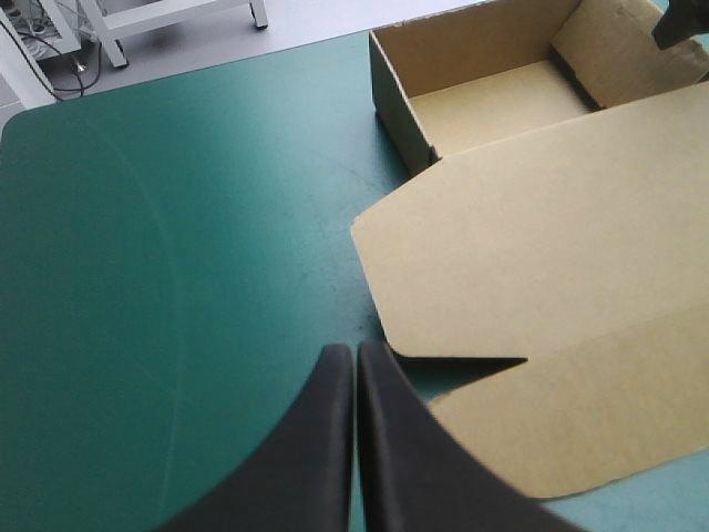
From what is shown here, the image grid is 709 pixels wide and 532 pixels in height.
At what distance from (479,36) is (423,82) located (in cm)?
8.0

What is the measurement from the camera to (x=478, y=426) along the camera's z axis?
397 millimetres

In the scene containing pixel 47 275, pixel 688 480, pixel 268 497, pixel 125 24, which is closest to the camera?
pixel 268 497

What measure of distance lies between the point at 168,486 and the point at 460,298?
10.52 inches

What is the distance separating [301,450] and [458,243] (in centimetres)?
37.0

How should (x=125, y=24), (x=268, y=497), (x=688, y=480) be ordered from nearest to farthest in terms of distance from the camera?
(x=268, y=497) < (x=688, y=480) < (x=125, y=24)

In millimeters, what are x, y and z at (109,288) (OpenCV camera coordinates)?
(-239, 50, 548)

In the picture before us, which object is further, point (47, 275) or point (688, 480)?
point (47, 275)

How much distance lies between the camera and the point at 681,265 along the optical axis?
40.7 centimetres

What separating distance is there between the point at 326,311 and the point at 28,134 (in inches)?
18.98

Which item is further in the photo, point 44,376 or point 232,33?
point 232,33

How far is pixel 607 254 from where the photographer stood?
41.5 cm

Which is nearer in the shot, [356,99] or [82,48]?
[356,99]

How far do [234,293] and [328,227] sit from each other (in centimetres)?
11.6

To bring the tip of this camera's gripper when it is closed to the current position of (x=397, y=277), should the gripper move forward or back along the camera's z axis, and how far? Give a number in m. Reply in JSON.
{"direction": "forward", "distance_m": 0.311}

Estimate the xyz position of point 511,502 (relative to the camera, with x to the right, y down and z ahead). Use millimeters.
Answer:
(18, 30, 63)

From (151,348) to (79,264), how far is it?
141mm

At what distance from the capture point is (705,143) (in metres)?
0.440

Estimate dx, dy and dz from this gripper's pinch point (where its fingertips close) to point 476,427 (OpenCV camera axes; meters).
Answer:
(0.090, 0.104, 0.276)

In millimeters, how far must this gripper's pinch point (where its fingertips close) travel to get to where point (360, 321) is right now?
379

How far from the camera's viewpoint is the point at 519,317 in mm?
409

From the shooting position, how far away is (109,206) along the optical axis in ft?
2.023

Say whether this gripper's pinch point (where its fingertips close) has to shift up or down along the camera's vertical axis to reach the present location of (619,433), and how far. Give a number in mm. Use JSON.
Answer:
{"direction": "down", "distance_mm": 107}

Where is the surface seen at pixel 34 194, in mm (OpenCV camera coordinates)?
(-364, -51, 640)

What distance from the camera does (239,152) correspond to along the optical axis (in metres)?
0.649

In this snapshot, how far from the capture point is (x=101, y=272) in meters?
0.561

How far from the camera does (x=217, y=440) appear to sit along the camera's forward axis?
445 millimetres
